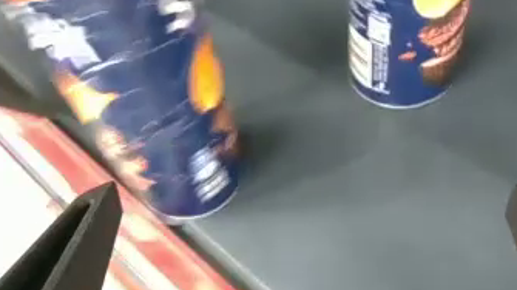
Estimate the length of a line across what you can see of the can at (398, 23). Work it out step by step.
Physical span ~ 6.0 cm
Edges: (351, 23), (465, 23)
Span in the image = 465 - 351 = 114 px
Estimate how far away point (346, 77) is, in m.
0.33
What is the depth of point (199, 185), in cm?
25.5
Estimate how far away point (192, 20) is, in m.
0.18
